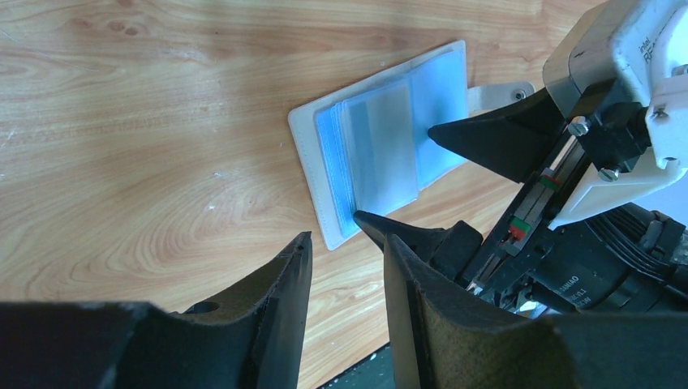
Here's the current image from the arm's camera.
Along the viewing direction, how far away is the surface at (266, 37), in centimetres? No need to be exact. 18 cm
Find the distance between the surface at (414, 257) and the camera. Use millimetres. 115 mm
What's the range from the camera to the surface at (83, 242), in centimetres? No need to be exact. 16 cm
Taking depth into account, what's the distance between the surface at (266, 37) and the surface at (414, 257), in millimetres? 137 mm
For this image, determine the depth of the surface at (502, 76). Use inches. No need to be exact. 13 in
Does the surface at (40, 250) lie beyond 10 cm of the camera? Yes
